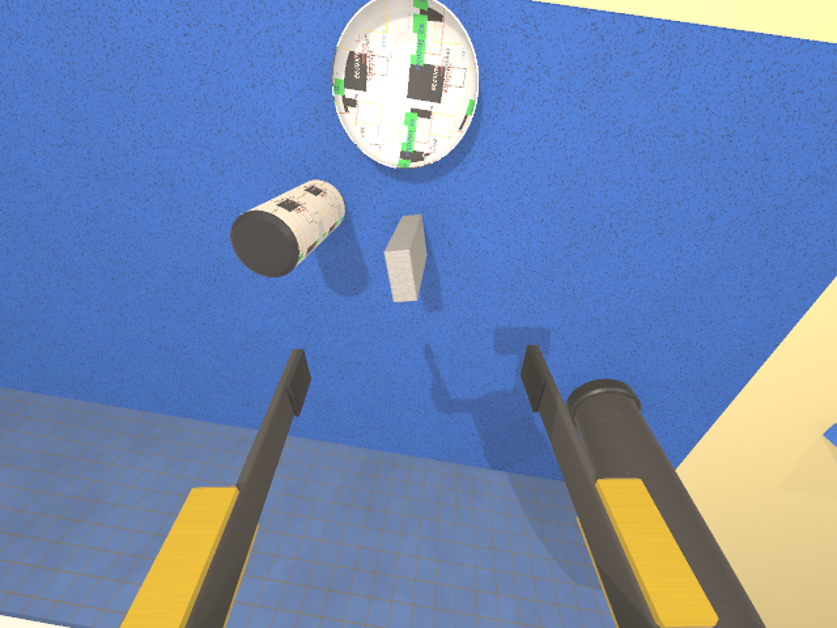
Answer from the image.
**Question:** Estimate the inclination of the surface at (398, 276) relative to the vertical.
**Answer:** 90°

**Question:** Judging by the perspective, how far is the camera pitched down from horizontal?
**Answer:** 59°

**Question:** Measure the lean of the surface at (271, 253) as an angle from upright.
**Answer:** 90°

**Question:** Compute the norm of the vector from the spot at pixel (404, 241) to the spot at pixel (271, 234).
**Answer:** 10.5 centimeters

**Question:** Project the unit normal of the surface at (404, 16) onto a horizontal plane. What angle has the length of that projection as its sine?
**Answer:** 35°

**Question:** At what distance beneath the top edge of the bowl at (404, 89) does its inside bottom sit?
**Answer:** 2.7 centimeters

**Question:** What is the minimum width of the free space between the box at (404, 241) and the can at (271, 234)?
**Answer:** 6.2 centimeters

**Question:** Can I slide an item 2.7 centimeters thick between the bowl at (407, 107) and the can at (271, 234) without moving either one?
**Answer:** yes

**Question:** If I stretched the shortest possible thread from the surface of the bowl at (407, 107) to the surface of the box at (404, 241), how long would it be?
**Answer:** 4.9 centimeters

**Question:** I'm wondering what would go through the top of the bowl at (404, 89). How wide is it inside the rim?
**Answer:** 12.0 centimeters

